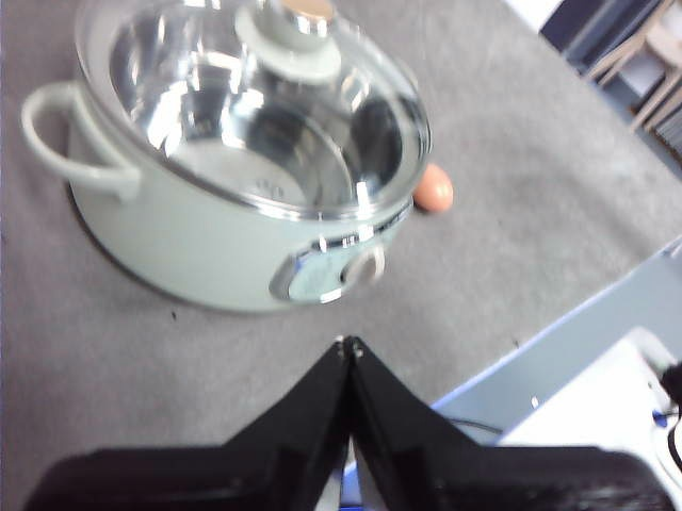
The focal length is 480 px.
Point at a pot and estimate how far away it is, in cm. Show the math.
Location: (201, 224)
Opposite edges: (35, 156), (427, 156)
Apparent size = 427 - 35 = 392 px
Actual size ~ 24.3 cm
Distance = focal length * actual size / apparent size = 480 * 24.3 / 392 = 29.8 cm
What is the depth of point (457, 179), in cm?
59.1
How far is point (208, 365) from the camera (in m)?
0.34
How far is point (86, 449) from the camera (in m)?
0.28
